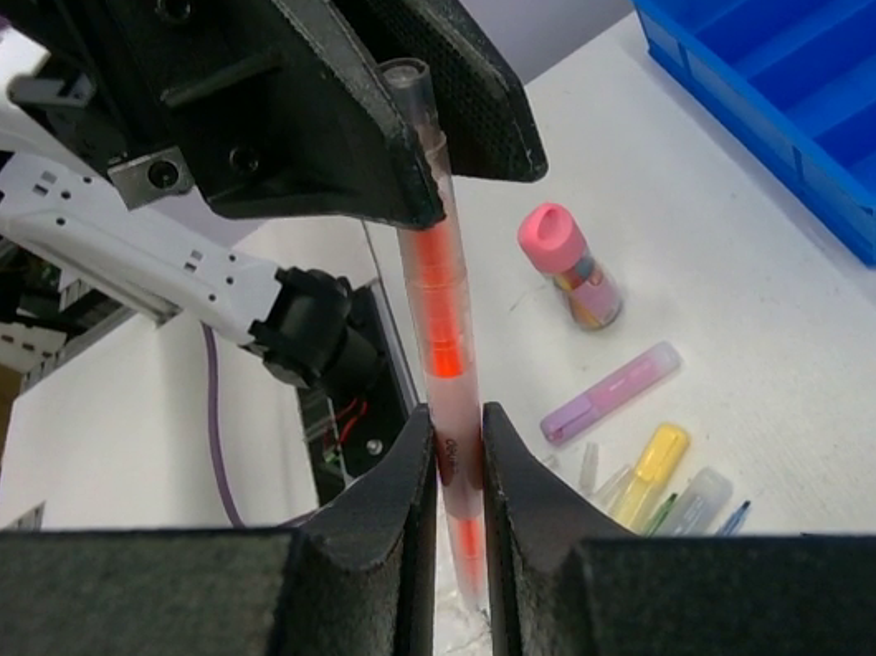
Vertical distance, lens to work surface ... 18.2 inches
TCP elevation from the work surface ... 13.4 inches
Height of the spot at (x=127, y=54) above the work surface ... 16.6 inches
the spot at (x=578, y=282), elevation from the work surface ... 2.7 inches
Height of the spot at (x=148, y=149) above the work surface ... 16.1 inches
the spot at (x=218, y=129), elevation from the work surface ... 16.0 inches
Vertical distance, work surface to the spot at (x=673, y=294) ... 0.0 inches
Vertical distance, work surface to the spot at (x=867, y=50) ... 0.7 inches
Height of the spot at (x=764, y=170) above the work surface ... 0.0 inches
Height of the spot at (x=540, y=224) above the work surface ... 5.1 inches
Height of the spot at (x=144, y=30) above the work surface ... 16.7 inches
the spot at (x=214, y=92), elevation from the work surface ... 16.3 inches
